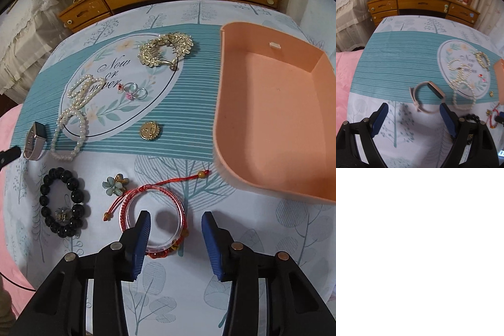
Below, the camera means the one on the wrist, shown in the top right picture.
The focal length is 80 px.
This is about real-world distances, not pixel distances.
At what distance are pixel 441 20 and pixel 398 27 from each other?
201 millimetres

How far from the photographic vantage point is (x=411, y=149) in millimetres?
128

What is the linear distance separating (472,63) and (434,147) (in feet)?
0.82

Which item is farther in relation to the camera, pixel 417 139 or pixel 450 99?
pixel 450 99

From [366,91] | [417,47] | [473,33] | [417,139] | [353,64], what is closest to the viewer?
[417,139]

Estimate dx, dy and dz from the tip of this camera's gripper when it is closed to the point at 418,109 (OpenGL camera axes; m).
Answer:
(0.007, -0.020, -0.024)

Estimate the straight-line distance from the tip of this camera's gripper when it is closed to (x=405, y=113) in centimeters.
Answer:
4.2

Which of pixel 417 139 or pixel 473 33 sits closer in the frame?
pixel 417 139

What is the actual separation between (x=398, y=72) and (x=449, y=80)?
0.402ft

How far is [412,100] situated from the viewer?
16.0cm

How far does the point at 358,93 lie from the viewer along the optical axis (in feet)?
0.51

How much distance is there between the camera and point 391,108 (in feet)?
0.50

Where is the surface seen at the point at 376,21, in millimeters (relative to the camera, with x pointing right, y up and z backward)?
(-503, 740, -615)

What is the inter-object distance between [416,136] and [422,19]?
1.346 feet

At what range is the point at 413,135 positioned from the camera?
5.46 inches

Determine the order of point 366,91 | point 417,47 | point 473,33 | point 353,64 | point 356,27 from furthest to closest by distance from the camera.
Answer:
point 356,27
point 353,64
point 473,33
point 417,47
point 366,91

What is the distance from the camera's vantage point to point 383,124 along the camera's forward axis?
14.1cm

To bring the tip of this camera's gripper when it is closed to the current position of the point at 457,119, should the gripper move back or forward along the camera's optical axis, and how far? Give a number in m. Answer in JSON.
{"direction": "back", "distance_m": 0.055}

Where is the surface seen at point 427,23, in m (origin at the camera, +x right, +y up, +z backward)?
(0.035, 0.241, -0.252)

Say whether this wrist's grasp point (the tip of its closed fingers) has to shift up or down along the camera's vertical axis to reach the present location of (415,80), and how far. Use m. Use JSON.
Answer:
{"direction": "up", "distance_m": 0.039}

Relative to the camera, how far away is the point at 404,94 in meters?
0.16

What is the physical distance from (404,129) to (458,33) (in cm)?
37.0

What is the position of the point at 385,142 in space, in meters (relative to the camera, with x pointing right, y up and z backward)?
(-0.073, -0.129, -0.127)

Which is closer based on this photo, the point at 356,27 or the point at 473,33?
the point at 473,33

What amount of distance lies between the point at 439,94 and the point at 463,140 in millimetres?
107

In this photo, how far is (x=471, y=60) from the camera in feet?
0.68

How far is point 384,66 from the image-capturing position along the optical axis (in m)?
0.18
